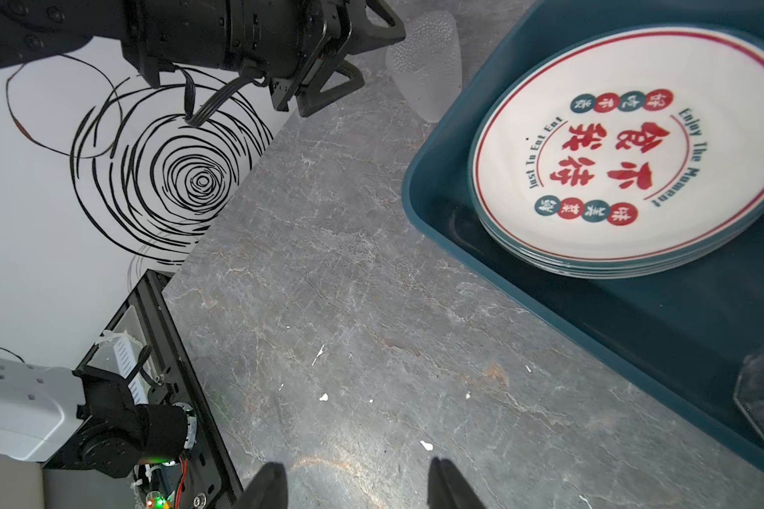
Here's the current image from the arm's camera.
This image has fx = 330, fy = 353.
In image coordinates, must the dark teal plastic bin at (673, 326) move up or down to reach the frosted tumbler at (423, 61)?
up
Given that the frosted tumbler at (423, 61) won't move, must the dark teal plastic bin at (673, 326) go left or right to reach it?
left
